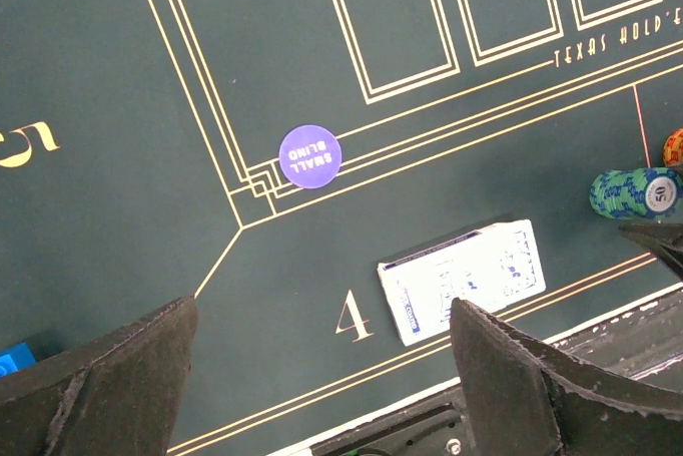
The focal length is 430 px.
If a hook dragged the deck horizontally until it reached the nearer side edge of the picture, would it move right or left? right
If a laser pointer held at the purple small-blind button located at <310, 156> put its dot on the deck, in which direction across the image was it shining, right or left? right
